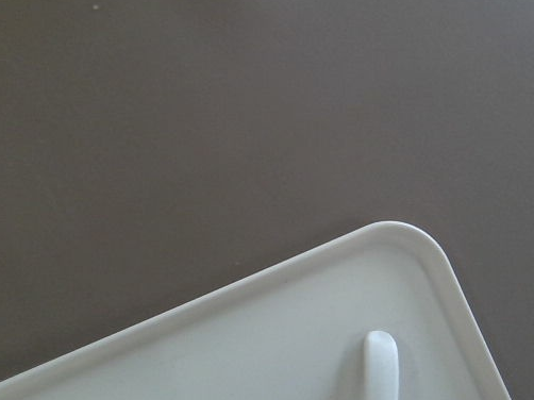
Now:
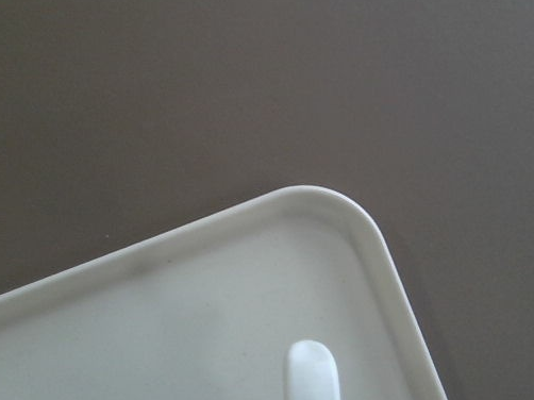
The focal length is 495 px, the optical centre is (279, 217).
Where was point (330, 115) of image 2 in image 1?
[398, 167]
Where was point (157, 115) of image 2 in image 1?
[270, 170]
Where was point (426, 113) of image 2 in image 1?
[468, 164]
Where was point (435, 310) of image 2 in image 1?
[484, 314]
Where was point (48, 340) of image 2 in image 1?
[199, 345]
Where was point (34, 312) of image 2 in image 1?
[188, 323]
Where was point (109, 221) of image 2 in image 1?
[238, 252]
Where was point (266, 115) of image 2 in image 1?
[351, 168]
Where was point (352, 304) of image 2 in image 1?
[424, 312]
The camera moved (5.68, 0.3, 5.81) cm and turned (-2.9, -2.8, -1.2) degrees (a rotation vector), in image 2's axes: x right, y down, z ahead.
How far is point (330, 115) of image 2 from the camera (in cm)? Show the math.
Same point in image 1: (398, 167)
Lens distortion: small
Corrected for the turn = (398, 167) rotated by (2.9, 2.8, 1.2) degrees = (426, 144)
Shift in x = 426 - 330 = 96 px
Pixels from centre = 426 - 279 = 147 px
Depth = (focal length · move right - pixels from centre · move ahead) / shift = (495 · 5.68 - 147 · 5.81) / 96 = (2811.6 - 854.07) / 96 = 1957.53 / 96 = 20.4 cm
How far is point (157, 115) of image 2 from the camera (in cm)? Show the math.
Same point in image 1: (270, 170)
Lens distortion: small
Corrected for the turn = (270, 170) rotated by (2.9, 2.8, 1.2) degrees = (295, 145)
Shift in x = 295 - 157 = 138 px
Pixels from centre = 295 - 279 = 16 px
Depth = (focal length · move right - pixels from centre · move ahead) / shift = (495 · 5.68 - 16 · 5.81) / 138 = (2811.6 - 92.96) / 138 = 2718.64 / 138 = 19.7 cm
